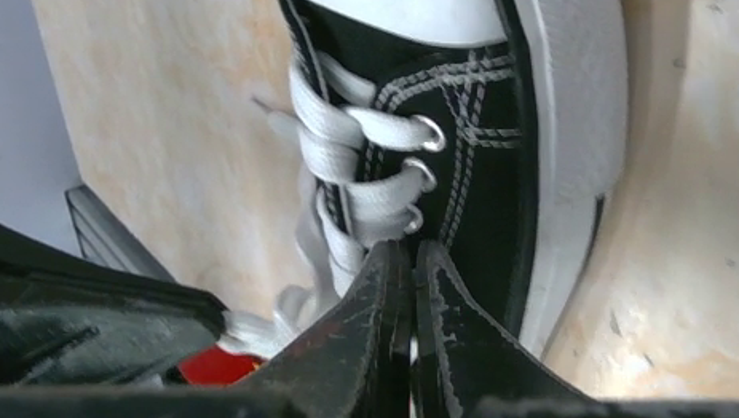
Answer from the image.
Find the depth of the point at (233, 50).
29.0 cm
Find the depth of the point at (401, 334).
9.9 cm
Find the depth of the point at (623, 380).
17.9 cm
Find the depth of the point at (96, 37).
43.6 cm
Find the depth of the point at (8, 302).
20.9 cm
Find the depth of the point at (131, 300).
21.4 cm
